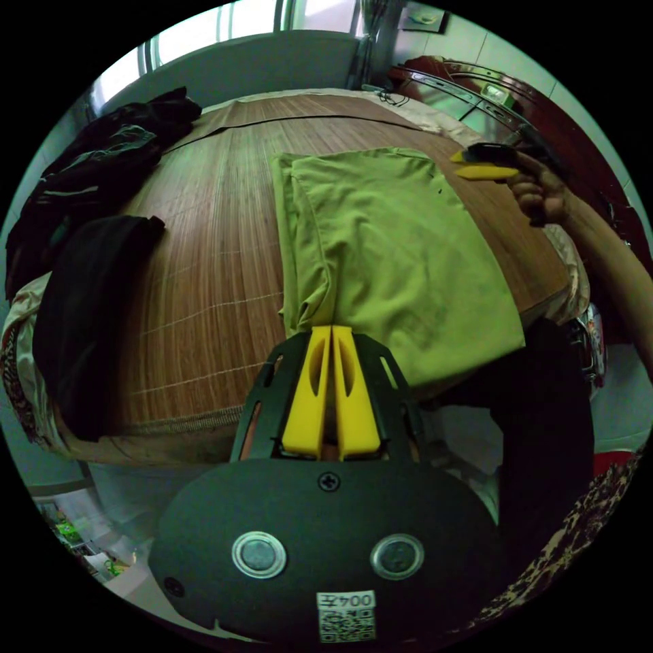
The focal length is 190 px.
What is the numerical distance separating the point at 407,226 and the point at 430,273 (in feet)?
0.30

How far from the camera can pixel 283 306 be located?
8.25 inches

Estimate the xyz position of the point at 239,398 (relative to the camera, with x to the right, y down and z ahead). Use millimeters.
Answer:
(-94, 71, 184)

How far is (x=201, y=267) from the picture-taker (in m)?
0.23

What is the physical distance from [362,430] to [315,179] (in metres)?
0.36

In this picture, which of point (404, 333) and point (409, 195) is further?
point (409, 195)

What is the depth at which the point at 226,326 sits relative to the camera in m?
0.21

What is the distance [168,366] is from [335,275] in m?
0.23

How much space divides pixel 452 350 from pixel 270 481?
0.765 feet

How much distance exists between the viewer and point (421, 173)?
332 millimetres

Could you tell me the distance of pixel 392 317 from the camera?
0.21 meters

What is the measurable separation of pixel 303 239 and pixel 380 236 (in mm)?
110

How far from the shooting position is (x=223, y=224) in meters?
0.25

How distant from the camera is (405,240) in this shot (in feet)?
0.82

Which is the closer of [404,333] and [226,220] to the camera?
[404,333]

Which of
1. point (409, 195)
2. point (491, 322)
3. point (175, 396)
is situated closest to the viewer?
point (175, 396)

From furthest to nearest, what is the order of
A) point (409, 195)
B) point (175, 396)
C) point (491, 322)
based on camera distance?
point (409, 195)
point (491, 322)
point (175, 396)

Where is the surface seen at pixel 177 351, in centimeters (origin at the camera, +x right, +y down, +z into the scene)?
(-18.6, 2.4, 19.4)

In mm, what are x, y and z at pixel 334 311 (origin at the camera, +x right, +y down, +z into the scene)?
(7, -22, 207)

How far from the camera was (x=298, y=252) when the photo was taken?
22.2 centimetres

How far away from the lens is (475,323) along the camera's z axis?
0.22 metres

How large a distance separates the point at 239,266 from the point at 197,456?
10.04 inches
